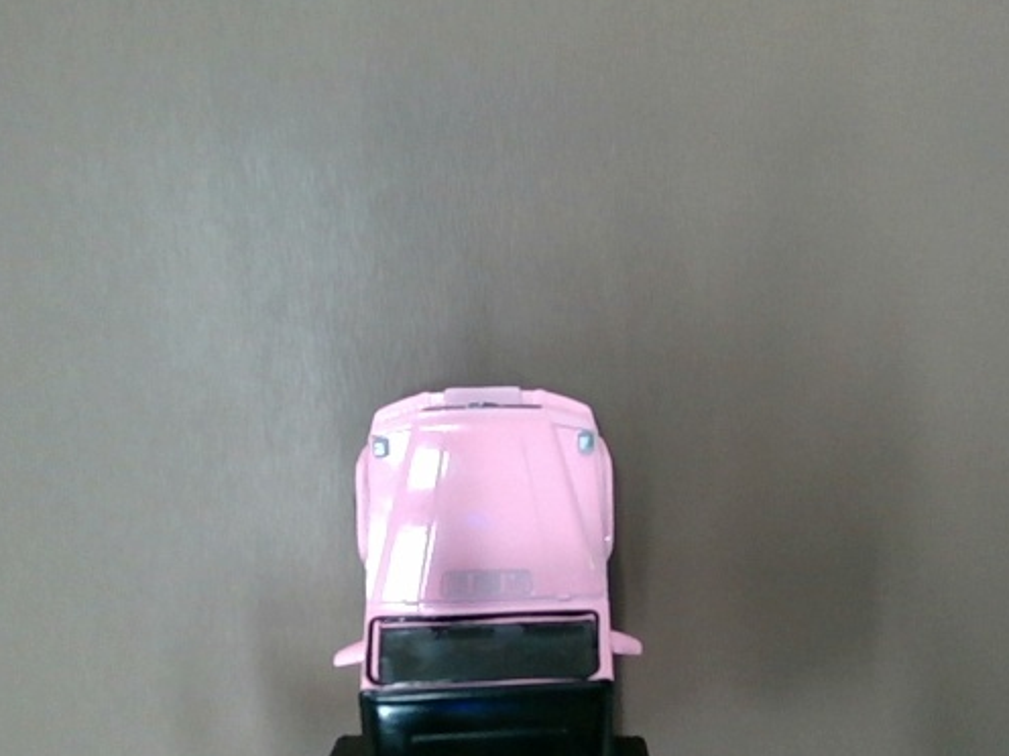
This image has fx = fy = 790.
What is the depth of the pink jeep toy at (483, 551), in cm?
14.3
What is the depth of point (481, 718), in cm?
13.3
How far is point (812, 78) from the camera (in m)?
0.17
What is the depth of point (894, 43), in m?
0.17
